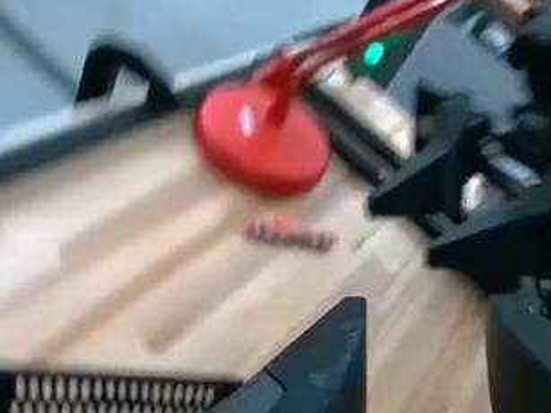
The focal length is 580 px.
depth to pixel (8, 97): 1808 mm
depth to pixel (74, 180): 527 mm
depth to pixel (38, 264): 463 mm
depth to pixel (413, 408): 494 mm
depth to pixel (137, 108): 596 mm
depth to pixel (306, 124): 661 mm
